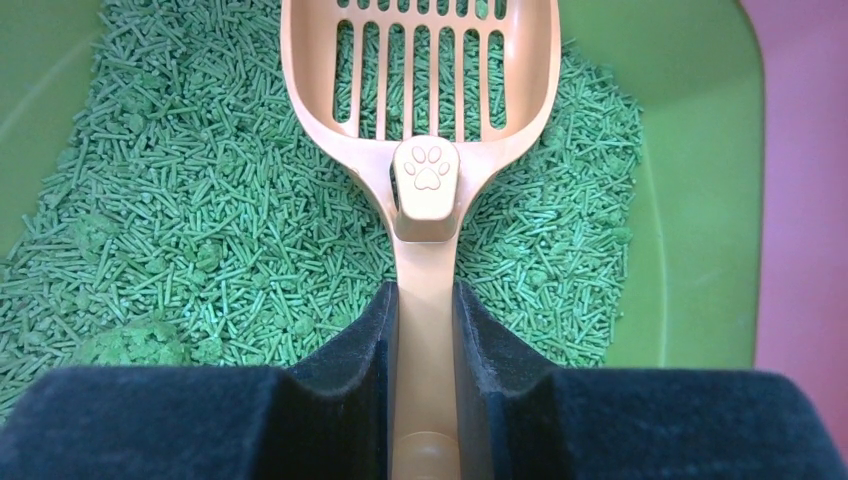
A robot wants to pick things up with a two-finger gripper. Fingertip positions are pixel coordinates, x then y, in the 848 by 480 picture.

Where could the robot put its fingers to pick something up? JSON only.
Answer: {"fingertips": [[59, 218], [145, 239]]}

